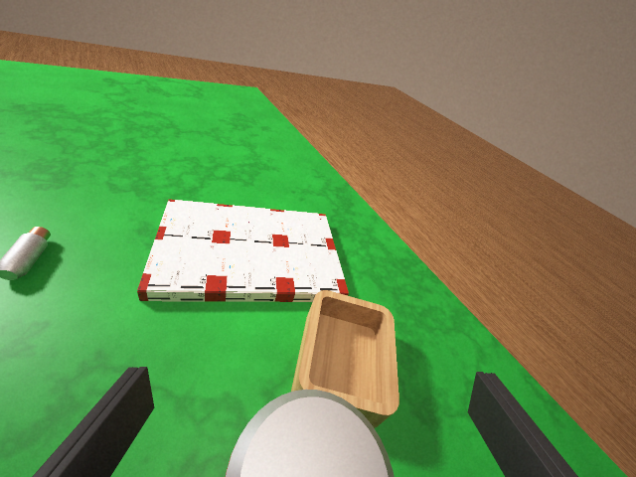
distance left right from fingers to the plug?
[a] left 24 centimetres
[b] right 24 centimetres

a

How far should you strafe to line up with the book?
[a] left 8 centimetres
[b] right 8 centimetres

a

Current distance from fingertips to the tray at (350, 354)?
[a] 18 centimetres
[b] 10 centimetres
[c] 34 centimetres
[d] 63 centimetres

a

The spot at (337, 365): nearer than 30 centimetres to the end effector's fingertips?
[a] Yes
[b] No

a

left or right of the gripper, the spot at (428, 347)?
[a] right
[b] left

a

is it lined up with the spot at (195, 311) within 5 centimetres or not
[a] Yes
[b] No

b

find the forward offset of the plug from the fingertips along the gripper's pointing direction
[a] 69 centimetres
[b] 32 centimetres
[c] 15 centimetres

c

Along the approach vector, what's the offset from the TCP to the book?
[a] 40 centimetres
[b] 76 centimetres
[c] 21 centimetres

c

